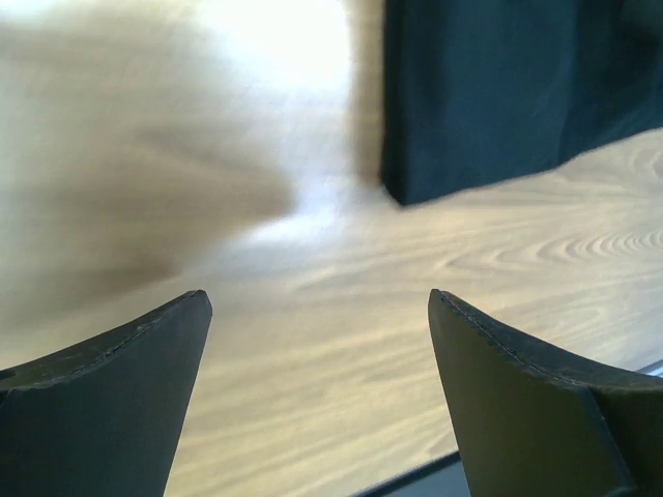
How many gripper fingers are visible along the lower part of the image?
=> Two gripper fingers.
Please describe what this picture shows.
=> The picture shows a wood-grained surface with a dark, cloth-like item lying on it, viewed from above between the two dark fingers of a gripper.
the depth at the spot at pixel (66, 331)? Report lengths in centimeters. Round it.
=> 15 cm
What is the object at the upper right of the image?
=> It is a dark, black item that appears to be a piece of fabric, although its exact identity is unclear.
Quick one: the point near (497, 93) or the spot at pixel (44, 364), which is farther out from the camera?
=> the point near (497, 93)
